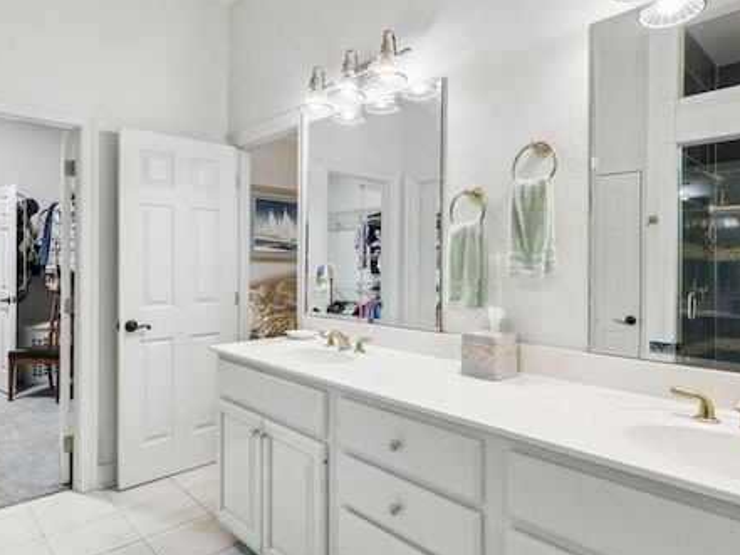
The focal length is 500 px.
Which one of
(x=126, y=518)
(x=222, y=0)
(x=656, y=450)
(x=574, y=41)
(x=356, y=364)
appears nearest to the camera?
(x=656, y=450)

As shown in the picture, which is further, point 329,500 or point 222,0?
point 222,0

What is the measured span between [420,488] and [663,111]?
4.42 ft

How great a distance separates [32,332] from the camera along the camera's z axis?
5.39m

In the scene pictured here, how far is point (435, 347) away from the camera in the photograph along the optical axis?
2.12 m

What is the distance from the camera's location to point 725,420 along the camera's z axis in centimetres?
132

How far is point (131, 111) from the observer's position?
2.95m

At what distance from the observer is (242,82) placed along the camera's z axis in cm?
324

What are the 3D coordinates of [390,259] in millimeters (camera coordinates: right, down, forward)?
(92, -92, 2357)

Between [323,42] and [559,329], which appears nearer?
[559,329]

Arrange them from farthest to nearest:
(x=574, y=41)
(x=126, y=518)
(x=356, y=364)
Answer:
1. (x=126, y=518)
2. (x=356, y=364)
3. (x=574, y=41)

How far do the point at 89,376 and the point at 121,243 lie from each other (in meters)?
0.78

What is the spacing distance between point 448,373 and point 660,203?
89 centimetres

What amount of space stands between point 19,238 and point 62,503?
3.66 m

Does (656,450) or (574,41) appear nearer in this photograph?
(656,450)

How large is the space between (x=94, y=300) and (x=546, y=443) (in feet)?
8.56

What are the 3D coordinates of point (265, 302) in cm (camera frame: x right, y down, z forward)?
(-81, 19, 383)

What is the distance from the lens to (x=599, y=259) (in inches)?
65.6

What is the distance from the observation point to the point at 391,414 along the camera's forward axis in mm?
1522

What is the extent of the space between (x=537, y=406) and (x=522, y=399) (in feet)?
0.23

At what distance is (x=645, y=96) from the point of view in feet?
5.13

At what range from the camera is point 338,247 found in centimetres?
267

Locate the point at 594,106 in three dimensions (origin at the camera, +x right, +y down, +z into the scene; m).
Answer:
(0.75, -0.58, 1.65)
